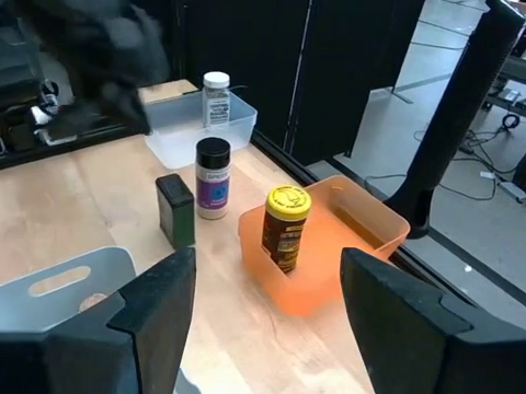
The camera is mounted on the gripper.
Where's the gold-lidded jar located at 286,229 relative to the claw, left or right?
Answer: Easy: right.
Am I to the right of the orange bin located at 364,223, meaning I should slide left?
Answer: no
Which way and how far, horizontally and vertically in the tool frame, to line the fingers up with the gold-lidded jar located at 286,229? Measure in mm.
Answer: You'd move 46 mm to the right and 112 mm down.
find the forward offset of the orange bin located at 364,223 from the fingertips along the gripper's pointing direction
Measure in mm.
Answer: Close to 346 mm.
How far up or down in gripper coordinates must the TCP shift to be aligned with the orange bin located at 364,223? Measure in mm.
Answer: In the end effector's frame, the vertical correction needed to align with the orange bin located at 364,223 is 147 mm down.
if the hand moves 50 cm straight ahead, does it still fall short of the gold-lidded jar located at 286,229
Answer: no
